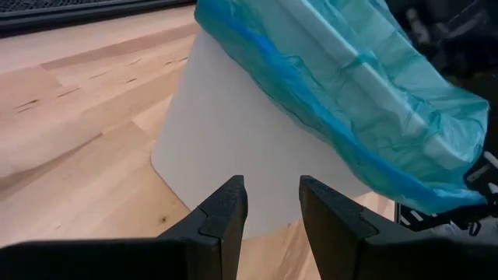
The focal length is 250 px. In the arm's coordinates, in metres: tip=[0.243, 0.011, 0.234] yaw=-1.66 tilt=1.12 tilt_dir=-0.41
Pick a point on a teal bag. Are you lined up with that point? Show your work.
Teal bag: pixel (325, 53)
Spot straight below the gripper: (137, 279)
Offset right in the picture ~ 0.017 m
Offset up in the picture ~ 0.073 m
Picture right, in the arm's axes = (cos(yaw), sin(yaw)) = (cos(-1.66), sin(-1.66)) = (-0.089, -0.996)
Picture up, in the arm's axes = (-sin(yaw), cos(yaw)) = (0.996, -0.089)
Move = offset right * picture right + offset up * picture up = 0.017 * (-0.089, -0.996) + 0.073 * (0.996, -0.089) = (0.071, -0.023) m
New position = tip + move = (0.243, 0.011) + (0.071, -0.023) = (0.314, -0.012) m
Distance to move = sqrt(0.071**2 + (-0.023)**2) = 0.075 m
Lined up (within 0.02 m)? 0.075 >= 0.02, so no
